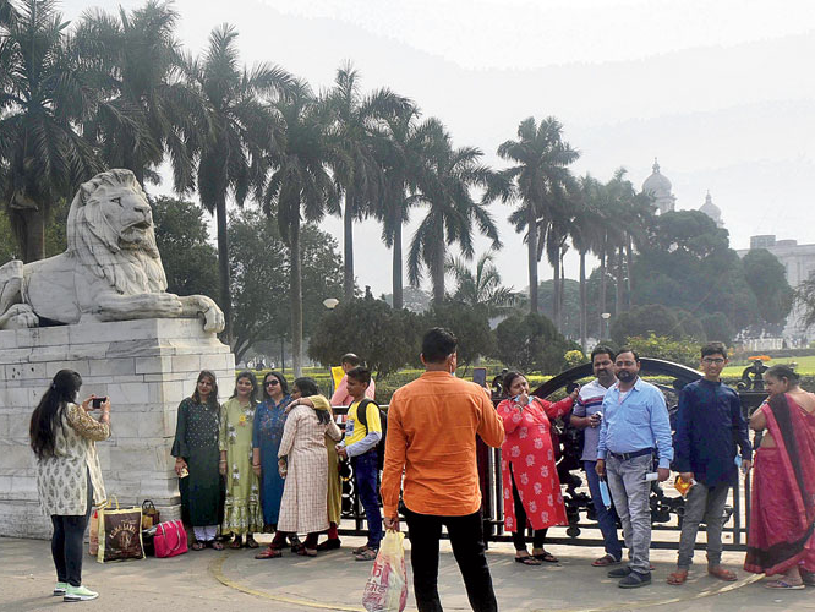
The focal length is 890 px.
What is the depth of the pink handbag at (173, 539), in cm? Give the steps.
Edge pixels: (170, 520), (170, 557)
Real size ≈ 30.4 cm
Size in the image = 557 − 520 = 37 px
Depth = focal length × real size / size in the image = 890 × 30.4 / 37 = 731.2 cm
